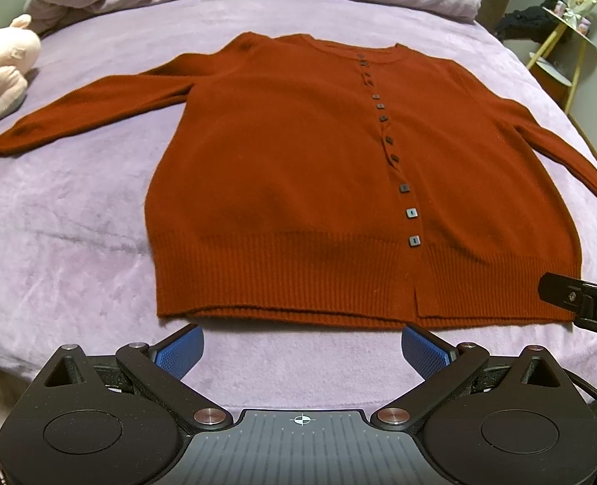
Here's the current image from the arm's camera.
Input: Range to the purple bedspread at (59, 226)?
Output: 257 millimetres.
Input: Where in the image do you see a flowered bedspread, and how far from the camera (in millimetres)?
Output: This photo doesn't show any flowered bedspread.
Input: distance camera the rust-red buttoned cardigan at (292, 176)
Output: 295 millimetres.
